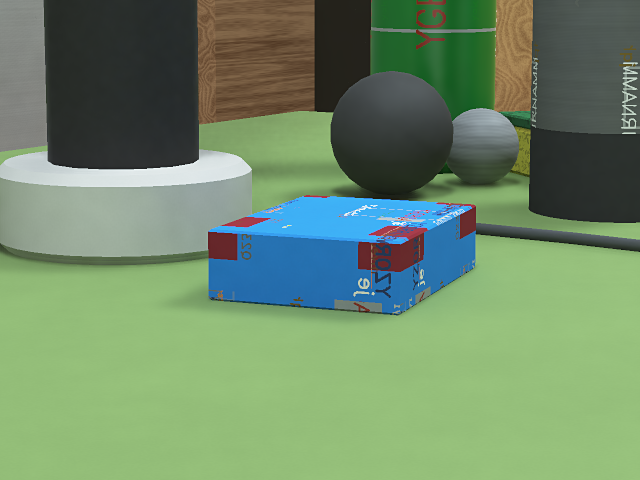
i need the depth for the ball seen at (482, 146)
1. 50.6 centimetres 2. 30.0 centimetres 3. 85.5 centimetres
3
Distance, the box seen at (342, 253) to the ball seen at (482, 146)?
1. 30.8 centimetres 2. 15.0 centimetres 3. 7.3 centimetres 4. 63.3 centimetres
1
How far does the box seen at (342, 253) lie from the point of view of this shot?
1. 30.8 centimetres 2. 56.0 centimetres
2
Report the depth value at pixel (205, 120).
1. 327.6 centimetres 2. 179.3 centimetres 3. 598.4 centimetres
1
